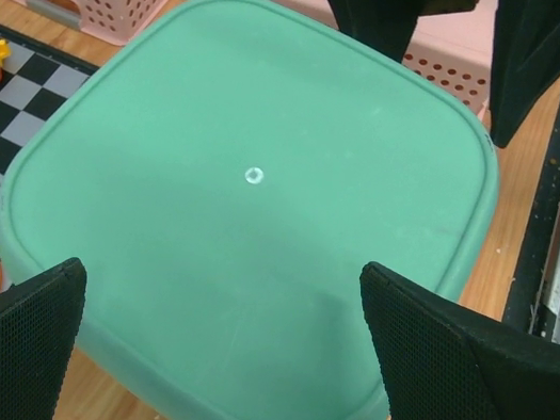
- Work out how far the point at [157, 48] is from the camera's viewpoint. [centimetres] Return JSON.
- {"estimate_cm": 20.5}
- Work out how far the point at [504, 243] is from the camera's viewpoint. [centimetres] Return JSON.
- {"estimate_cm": 47.9}
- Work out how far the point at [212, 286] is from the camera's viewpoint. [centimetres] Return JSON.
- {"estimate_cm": 16.3}
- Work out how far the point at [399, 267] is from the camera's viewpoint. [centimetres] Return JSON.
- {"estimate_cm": 17.5}
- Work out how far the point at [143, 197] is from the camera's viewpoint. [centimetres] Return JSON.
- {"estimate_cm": 17.3}
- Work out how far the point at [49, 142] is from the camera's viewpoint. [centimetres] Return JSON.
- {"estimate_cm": 17.7}
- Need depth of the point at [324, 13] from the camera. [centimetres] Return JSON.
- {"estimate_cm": 48.3}
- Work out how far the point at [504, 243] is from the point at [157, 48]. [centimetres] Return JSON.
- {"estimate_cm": 40.1}
